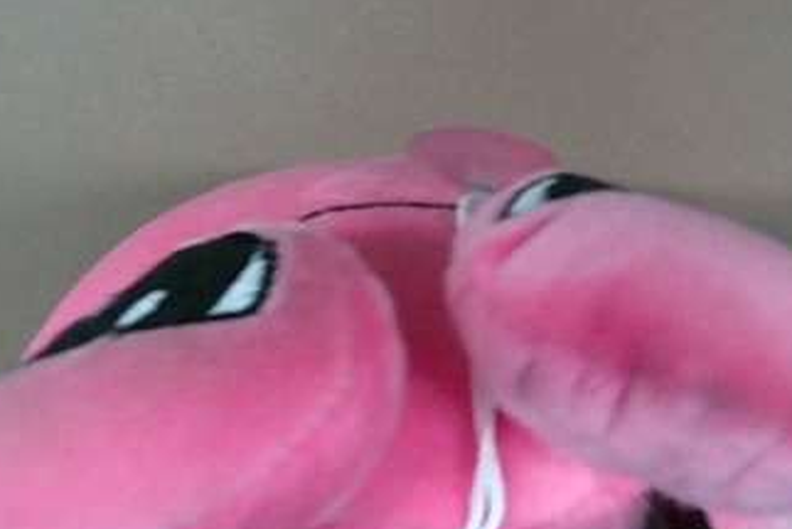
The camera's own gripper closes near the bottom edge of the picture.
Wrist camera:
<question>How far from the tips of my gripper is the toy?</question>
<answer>4.5 cm</answer>
